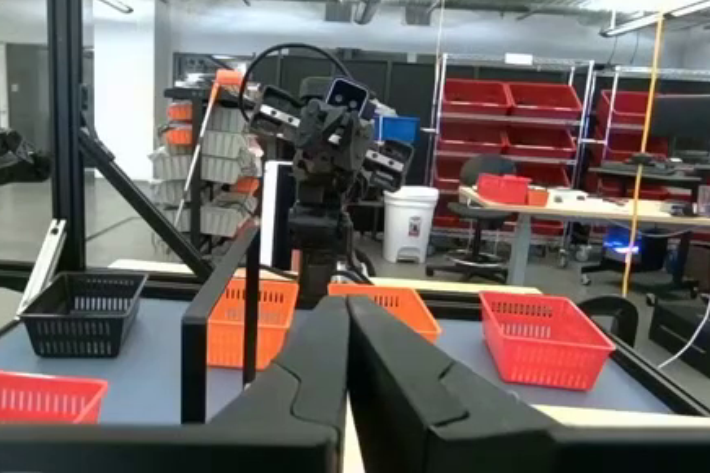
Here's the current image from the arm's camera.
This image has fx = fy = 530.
1. Relative to the red basket seen at (544, 100), is the white bucket seen at (411, 203) on the left or the right in the image?
(a) left
(b) right
a
2. Is the white bucket seen at (411, 203) too wide for fingers limited to a 20 centimetres opening?
(a) Yes
(b) No
a
3. Which direction, right or left, gets the orange basket seen at (284, 294) over to the red basket seen at (544, 100)?
(a) right
(b) left
a
4. Which is it for the white bucket seen at (411, 203) to reach the orange basket seen at (284, 294): farther from the camera, or closer to it?
(a) closer
(b) farther
a
5. What depth direction, closer to the camera or farther from it, takes the red basket seen at (544, 100) to the orange basket seen at (284, 294)?
(a) closer
(b) farther
a
